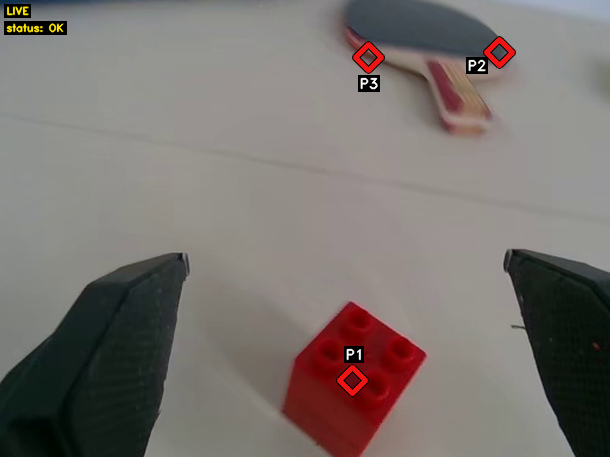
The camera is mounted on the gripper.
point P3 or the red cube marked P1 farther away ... Point P3.
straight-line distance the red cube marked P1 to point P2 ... 38 centimetres.
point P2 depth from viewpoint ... 41 centimetres.
